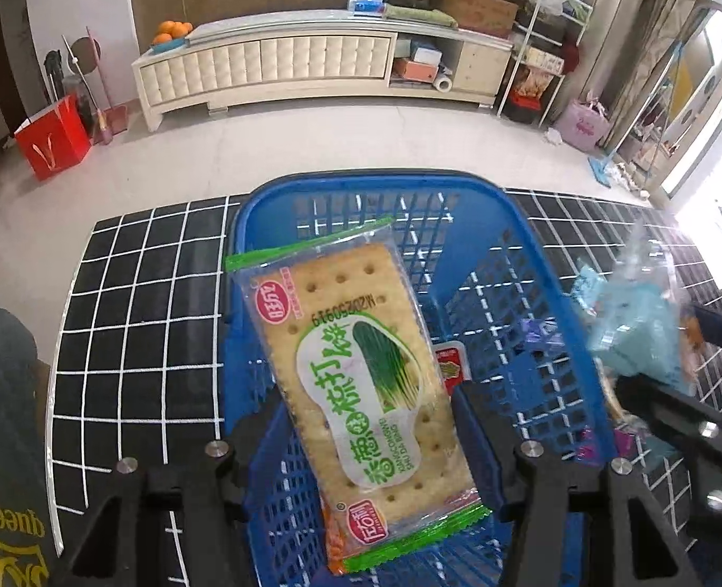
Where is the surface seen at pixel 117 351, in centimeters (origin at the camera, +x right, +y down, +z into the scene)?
(-23.2, 5.3, 23.9)

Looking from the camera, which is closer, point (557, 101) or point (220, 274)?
point (220, 274)

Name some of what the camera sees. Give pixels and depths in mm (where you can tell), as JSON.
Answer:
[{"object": "blue plastic basket", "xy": [368, 184], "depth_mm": 187}, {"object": "green-and-clear soda cracker pack", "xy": [363, 390]}, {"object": "white grid", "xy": [146, 316], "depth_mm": 260}]

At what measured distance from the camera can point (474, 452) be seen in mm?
83

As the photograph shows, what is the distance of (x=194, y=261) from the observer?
295 mm

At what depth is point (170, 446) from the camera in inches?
8.10

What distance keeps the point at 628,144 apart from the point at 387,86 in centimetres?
159.3

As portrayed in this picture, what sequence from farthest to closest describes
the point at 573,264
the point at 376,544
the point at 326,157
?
the point at 326,157
the point at 573,264
the point at 376,544

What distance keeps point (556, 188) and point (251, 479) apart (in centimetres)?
146.9

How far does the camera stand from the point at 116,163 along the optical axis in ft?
3.392

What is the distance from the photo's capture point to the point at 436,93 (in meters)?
1.309

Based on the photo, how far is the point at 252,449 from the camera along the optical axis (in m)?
0.075

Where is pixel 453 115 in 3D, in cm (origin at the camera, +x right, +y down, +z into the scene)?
(43.0, -84.8, 132.5)

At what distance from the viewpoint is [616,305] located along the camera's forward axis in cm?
8.9

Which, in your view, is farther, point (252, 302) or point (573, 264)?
point (573, 264)

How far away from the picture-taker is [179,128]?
45.22 inches

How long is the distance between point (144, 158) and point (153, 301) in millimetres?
1194

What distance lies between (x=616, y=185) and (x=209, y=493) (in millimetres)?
1958
